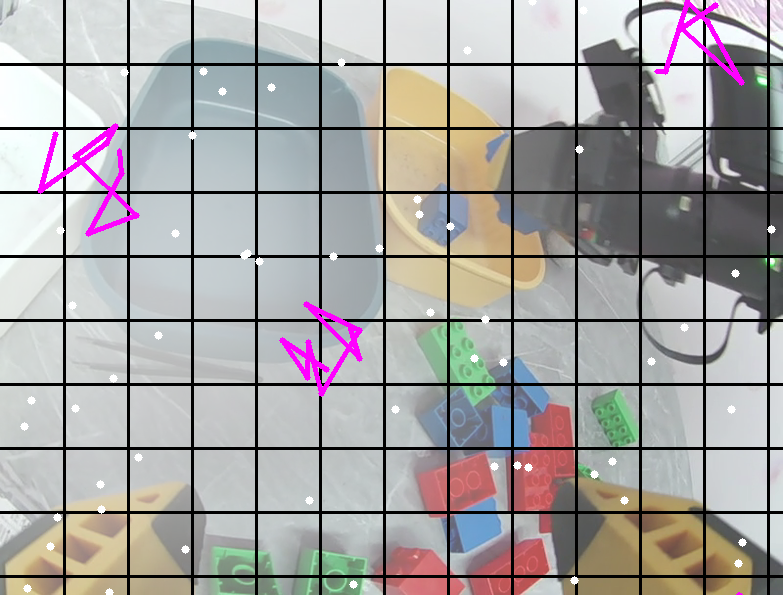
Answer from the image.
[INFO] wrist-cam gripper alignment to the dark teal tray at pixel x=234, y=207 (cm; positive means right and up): (-10, +2)
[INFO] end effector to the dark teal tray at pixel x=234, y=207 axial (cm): 21
